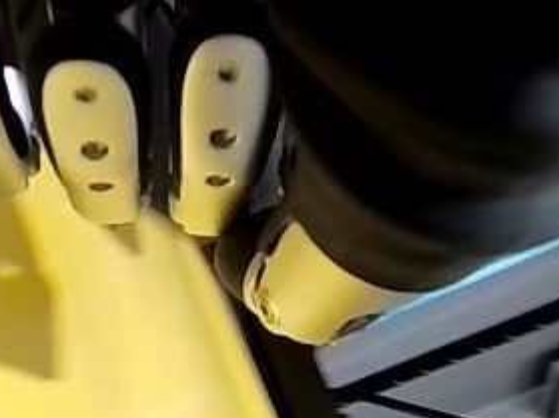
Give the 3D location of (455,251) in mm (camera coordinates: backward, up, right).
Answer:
(-72, -5, 19)

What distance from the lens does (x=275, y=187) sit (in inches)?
4.34

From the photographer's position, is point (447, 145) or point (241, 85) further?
point (241, 85)

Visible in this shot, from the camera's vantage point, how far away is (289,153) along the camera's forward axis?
90 mm

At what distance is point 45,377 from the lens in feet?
0.378

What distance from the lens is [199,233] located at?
11.7 centimetres

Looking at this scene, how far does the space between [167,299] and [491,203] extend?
0.179 m

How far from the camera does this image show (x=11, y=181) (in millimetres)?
109

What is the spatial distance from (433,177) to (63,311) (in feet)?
0.330

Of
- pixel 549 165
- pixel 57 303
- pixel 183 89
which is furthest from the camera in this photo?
pixel 57 303

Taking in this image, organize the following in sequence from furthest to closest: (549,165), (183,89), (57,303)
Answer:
(57,303) > (183,89) > (549,165)

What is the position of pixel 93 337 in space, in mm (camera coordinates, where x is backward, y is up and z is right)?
(-145, -32, -47)

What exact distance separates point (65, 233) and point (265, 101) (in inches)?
3.36

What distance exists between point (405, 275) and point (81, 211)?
6.1 cm

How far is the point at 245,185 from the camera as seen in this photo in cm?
10.7

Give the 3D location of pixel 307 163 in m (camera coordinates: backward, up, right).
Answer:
(-0.075, 0.005, 0.003)

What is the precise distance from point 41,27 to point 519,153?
2.66 inches

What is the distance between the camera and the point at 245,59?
8.9 centimetres

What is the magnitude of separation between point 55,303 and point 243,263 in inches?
2.00

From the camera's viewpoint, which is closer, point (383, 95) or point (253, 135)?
point (383, 95)

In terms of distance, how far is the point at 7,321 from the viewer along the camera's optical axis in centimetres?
11.2

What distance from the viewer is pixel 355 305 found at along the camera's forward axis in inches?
4.04

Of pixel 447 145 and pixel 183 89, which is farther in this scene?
pixel 183 89
